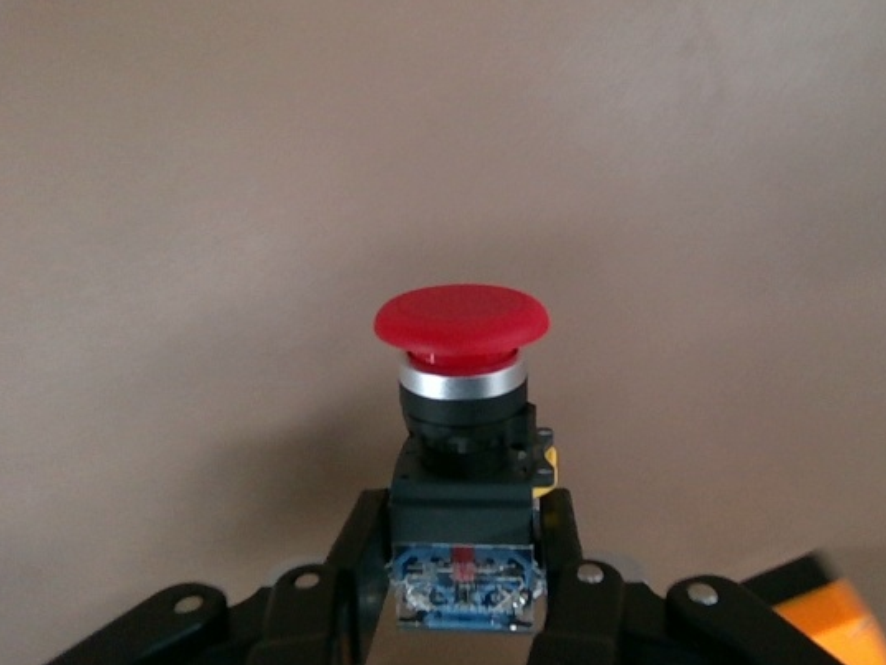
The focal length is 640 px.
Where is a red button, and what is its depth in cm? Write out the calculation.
Pixel: (459, 329)
Edges: (375, 330), (546, 330)
Size in pixels = 546 - 375 = 171 px
Actual size ~ 3.8 cm
Distance from the camera = focal length * actual size / size in pixels = 640 * 3.8 / 171 = 14.2 cm
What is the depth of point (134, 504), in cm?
43.1
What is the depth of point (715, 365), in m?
0.380
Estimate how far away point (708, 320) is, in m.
0.375
